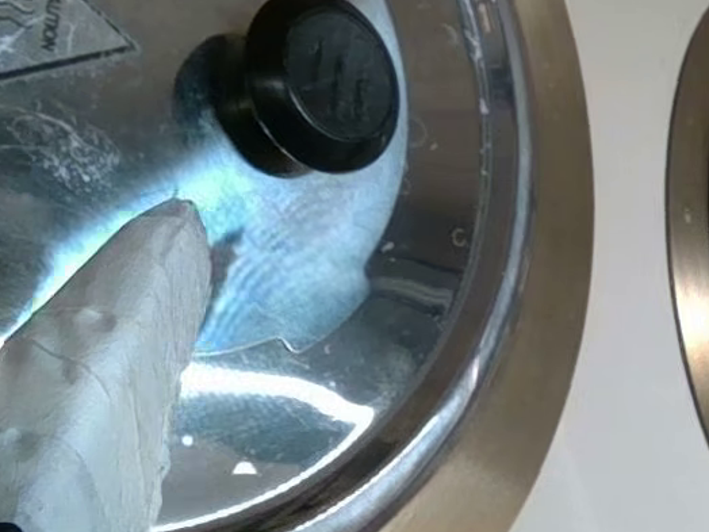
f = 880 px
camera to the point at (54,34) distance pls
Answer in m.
~0.191 m
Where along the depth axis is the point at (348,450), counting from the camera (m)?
~0.217 m
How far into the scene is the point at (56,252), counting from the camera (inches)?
~7.2 in
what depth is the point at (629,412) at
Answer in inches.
~11.7 in
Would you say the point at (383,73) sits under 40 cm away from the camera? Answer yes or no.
yes
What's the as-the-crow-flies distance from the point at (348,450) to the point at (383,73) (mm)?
~95 mm
